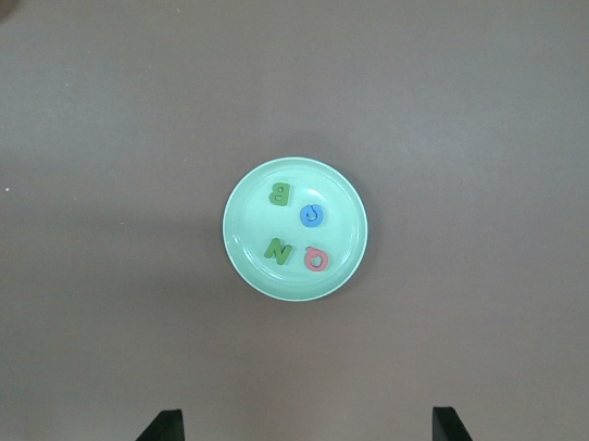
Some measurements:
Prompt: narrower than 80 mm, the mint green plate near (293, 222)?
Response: No

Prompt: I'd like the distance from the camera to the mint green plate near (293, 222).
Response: Approximately 594 mm

